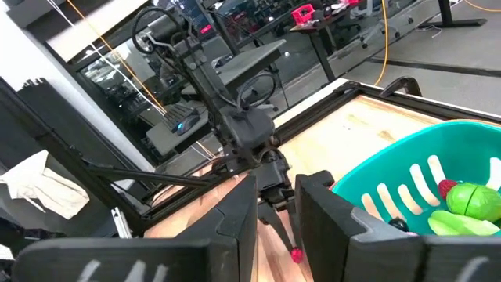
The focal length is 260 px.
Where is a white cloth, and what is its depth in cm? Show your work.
Position in the image: (34, 182)
Edges: (19, 164), (70, 217)
Size in the image = sqrt((70 - 19)^2 + (217 - 164)^2) = 74 px
Actual size: about 43.4 cm
Depth = focal length * actual size / size in the image = 260 * 43.4 / 74 = 152.5 cm
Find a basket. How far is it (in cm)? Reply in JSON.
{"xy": [451, 151], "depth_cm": 33.5}
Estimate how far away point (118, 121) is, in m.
3.262
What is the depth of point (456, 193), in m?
0.304
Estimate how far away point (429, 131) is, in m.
0.331
